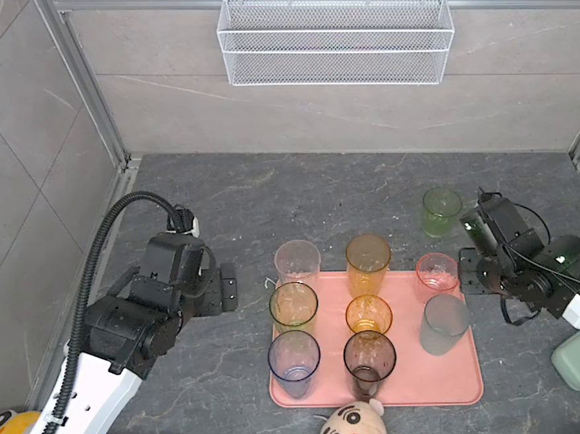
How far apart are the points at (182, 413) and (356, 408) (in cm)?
30.9
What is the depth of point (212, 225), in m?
1.10
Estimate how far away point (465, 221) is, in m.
0.61
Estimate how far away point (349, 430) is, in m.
0.74
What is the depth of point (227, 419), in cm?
82.7
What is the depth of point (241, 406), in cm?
84.1
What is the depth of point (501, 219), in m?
0.58
